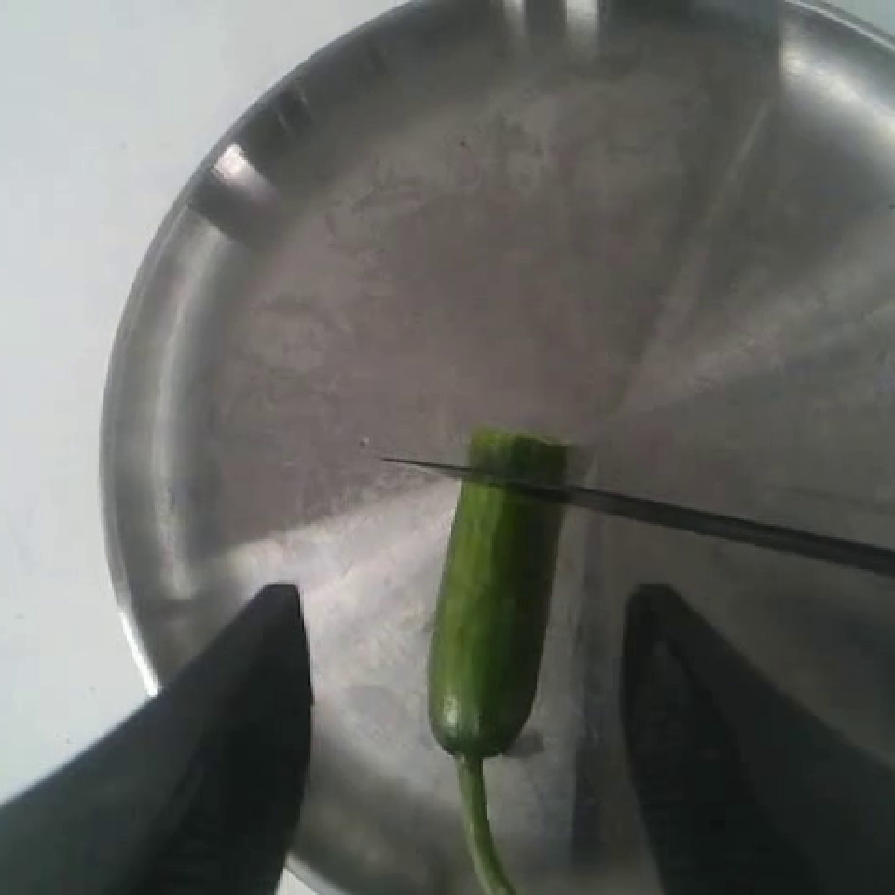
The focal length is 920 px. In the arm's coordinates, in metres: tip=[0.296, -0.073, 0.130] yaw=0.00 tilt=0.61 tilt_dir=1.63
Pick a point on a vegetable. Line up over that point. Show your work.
Vegetable: pixel (495, 595)
Spot straight below the gripper: (477, 649)
Offset right in the picture ≈ 0.004 m
Offset up in the picture ≈ 0.011 m
Picture right, in the arm's axes = (cos(yaw), sin(yaw)) = (cos(0.00), sin(0.00)) = (1.000, 0.000)
Picture up, in the arm's axes = (-sin(yaw), cos(yaw)) = (0.000, 1.000)
Move = offset right * picture right + offset up * picture up = 0.004 * (1.000, 0.000) + 0.011 * (0.000, 1.000) = (0.004, 0.011) m
New position = tip + move = (0.296, -0.073) + (0.004, 0.011) = (0.300, -0.062) m
Length of the move = sqrt(0.004^2 + 0.011^2) = 0.012 m
Lined up before moving (within 0.02 m)? 0.012 < 0.02, so yes
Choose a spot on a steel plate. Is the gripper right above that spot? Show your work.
Steel plate: pixel (418, 241)
Spot straight below the gripper: (477, 649)
Offset right in the picture ≈ -0.016 m
Offset up in the picture ≈ 0.112 m
Picture right, in the arm's axes = (cos(yaw), sin(yaw)) = (cos(0.00), sin(0.00)) = (1.000, 0.000)
Picture up, in the arm's axes = (-sin(yaw), cos(yaw)) = (0.000, 1.000)
Move = offset right * picture right + offset up * picture up = -0.016 * (1.000, 0.000) + 0.112 * (0.000, 1.000) = (-0.016, 0.112) m
New position = tip + move = (0.296, -0.073) + (-0.016, 0.112) = (0.280, 0.039) m
Length of the move = sqrt((-0.016)^2 + 0.112^2) = 0.113 m
Lined up (within 0.02 m)? 0.113 >= 0.02, so no
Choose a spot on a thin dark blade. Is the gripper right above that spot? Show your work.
Thin dark blade: pixel (700, 523)
Spot straight below the gripper: (477, 649)
Offset right in the picture ≈ 0.057 m
Offset up in the picture ≈ 0.032 m
Picture right, in the arm's axes = (cos(yaw), sin(yaw)) = (cos(0.00), sin(0.00)) = (1.000, 0.000)
Picture up, in the arm's axes = (-sin(yaw), cos(yaw)) = (0.000, 1.000)
Move = offset right * picture right + offset up * picture up = 0.057 * (1.000, 0.000) + 0.032 * (0.000, 1.000) = (0.057, 0.032) m
New position = tip + move = (0.296, -0.073) + (0.057, 0.032) = (0.353, -0.041) m
Length of the move = sqrt(0.057^2 + 0.032^2) = 0.065 m
Lined up (within 0.02 m)? 0.065 >= 0.02, so no
